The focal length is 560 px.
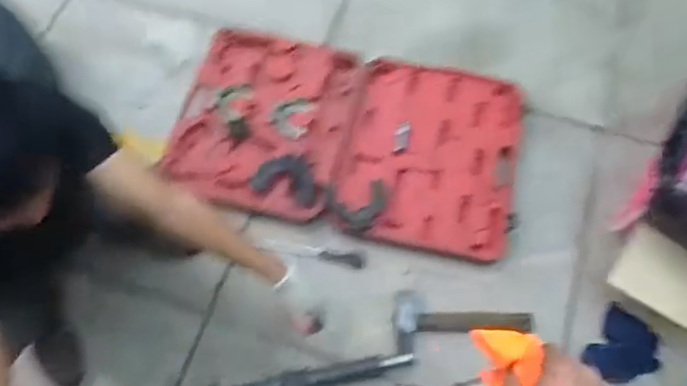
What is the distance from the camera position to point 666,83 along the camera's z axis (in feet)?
5.117

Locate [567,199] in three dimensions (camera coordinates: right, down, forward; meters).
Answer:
(0.700, 0.021, 1.756)

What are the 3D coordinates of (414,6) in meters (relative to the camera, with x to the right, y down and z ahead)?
(0.223, -0.587, 1.782)

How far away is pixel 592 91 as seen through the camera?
1.684m

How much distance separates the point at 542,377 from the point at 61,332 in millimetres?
1192

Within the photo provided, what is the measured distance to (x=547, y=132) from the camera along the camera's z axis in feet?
5.839

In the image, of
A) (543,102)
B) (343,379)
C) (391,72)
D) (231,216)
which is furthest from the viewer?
(543,102)

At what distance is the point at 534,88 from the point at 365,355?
3.322 feet

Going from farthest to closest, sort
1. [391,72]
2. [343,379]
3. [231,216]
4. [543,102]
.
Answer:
[543,102], [391,72], [231,216], [343,379]

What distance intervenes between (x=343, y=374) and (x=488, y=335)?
0.797 metres

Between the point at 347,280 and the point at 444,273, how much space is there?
0.828ft

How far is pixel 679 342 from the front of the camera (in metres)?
1.279

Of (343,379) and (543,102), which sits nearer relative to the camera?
(343,379)

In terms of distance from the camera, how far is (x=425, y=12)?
5.841 feet

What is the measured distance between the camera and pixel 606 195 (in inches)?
66.59

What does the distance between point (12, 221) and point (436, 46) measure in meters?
1.353

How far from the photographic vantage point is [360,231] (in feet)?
4.761

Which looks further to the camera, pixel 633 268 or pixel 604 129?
pixel 604 129

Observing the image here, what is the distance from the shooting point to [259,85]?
160.7cm

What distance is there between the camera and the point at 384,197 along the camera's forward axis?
1.450 meters

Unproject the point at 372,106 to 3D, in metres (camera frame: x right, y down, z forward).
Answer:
(0.080, -0.239, 1.560)

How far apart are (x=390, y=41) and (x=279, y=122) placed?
50.2 centimetres

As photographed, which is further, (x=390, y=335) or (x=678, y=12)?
(x=678, y=12)
